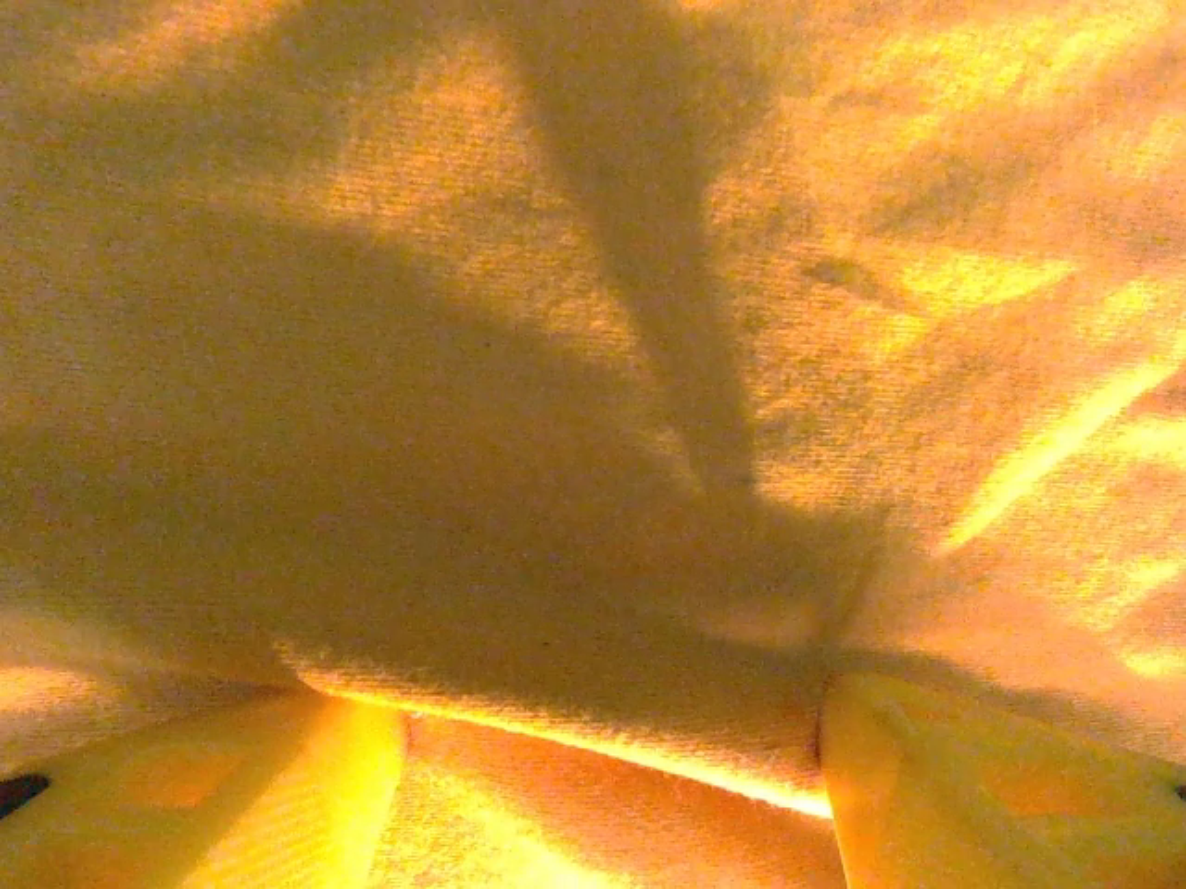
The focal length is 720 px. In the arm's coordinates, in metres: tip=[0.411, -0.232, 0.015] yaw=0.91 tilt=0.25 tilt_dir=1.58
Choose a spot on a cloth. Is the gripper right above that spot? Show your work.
Cloth: at (556, 686)
Going straight down, the gripper lands at: (602, 708)
Error right in the image ~ -0.006 m
Error up in the image ~ 0.008 m
Image right, in the arm's axes = (cos(yaw), sin(yaw)) = (cos(0.91), sin(0.91)) = (0.614, 0.790)
Image up, in the arm's axes = (-sin(yaw), cos(yaw)) = (-0.790, 0.614)
Move = error right * image right + error up * image up = -0.006 * (0.614, 0.790) + 0.008 * (-0.790, 0.614) = (-0.010, 0.000) m
New position = tip + move = (0.411, -0.232) + (-0.010, 0.000) = (0.401, -0.232) m
Length of the move = sqrt((-0.010)**2 + 0.000**2) = 0.010 m
Lined up (within 0.02 m)? 0.010 < 0.02, so yes
